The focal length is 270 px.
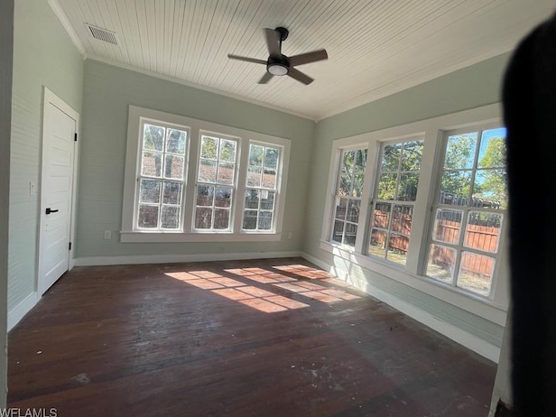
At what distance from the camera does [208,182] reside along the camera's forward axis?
4.34 m

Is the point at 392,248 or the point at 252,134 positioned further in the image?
the point at 252,134

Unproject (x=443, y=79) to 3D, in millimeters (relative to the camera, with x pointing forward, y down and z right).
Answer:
(2914, -1391, 1792)

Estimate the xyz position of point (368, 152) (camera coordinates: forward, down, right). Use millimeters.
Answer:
(3794, -795, 1280)

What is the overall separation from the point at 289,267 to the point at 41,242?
3230 mm

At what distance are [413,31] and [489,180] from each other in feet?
5.02

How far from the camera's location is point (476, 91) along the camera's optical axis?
2603 mm

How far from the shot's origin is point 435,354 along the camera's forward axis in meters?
2.37

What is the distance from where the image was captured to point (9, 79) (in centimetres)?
46

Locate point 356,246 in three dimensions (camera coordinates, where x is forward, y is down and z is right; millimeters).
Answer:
(3896, 558, 1146)

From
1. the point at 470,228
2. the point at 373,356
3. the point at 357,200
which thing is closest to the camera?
the point at 373,356

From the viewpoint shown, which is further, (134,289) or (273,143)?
(273,143)

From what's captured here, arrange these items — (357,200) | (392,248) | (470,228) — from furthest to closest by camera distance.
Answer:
(357,200) → (392,248) → (470,228)

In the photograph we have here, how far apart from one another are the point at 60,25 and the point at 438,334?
4.91 m

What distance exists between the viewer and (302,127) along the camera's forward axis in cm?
503

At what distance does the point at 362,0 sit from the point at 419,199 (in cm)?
203

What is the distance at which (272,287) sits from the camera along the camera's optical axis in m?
3.55

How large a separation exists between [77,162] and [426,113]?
429 centimetres

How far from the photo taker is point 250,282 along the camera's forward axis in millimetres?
3645

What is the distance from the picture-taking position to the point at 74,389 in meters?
1.62

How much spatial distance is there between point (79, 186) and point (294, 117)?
352 centimetres

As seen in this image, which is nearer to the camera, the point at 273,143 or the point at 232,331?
the point at 232,331

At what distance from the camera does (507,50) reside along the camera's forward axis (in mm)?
2332
